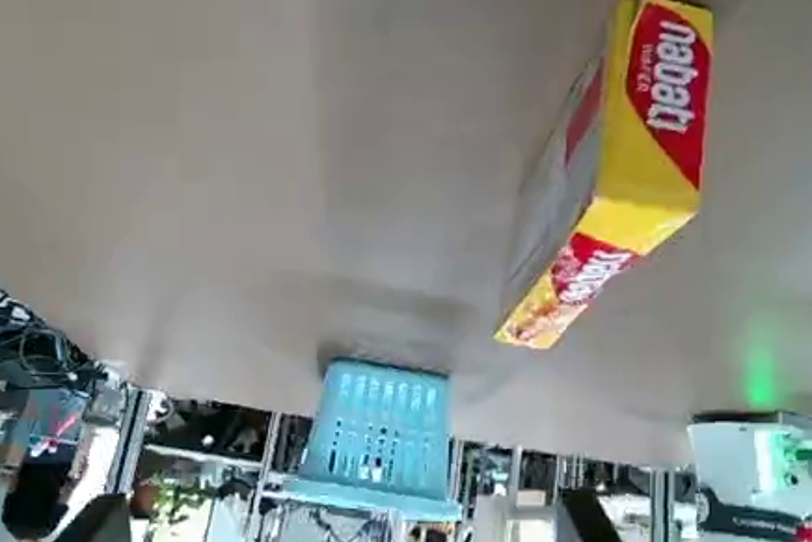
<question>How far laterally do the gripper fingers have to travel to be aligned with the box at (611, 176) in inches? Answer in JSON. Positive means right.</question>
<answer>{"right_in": 3.4}</answer>
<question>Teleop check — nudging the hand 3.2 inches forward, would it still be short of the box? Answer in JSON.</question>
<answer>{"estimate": true}</answer>
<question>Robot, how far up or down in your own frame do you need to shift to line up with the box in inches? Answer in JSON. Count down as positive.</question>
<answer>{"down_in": -2.6}</answer>
